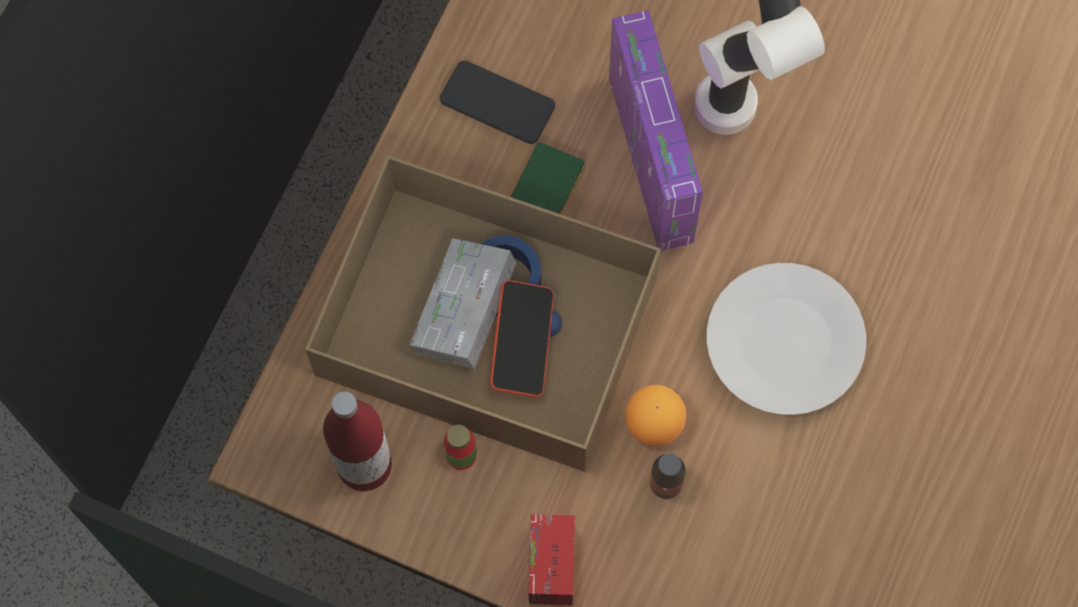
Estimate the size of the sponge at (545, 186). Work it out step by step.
Physical size ≈ 9.0 cm
Edges: (536, 206), (563, 151)
Size in pixels = √((563 − 536)² + (206 − 151)²) = 61 px
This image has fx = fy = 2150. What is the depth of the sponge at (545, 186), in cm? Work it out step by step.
Distance from the camera = focal length × physical size ÷ size in pixels = 2150 × 9.0 ÷ 61 = 317.2 cm
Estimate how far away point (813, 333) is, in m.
3.009
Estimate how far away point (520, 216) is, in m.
2.999
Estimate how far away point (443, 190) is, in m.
3.013
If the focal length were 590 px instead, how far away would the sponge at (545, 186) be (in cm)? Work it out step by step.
Distance from the camera = focal length × physical size ÷ size in pixels = 590 × 9.0 ÷ 61 = 87.0 cm
